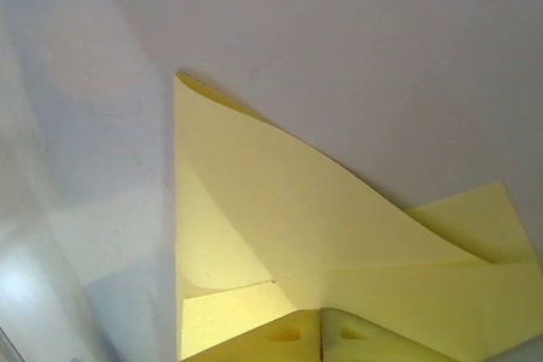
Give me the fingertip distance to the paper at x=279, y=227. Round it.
1 inch
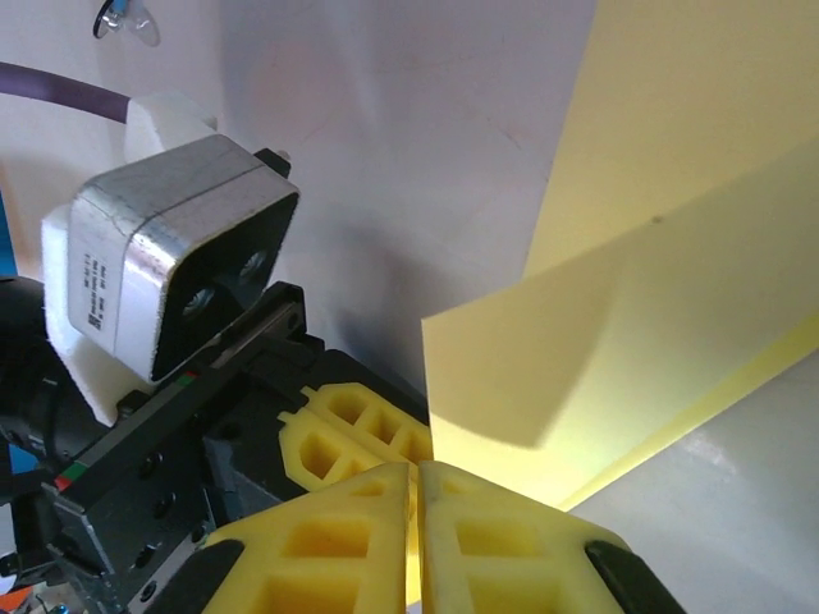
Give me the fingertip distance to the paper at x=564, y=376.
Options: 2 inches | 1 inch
2 inches
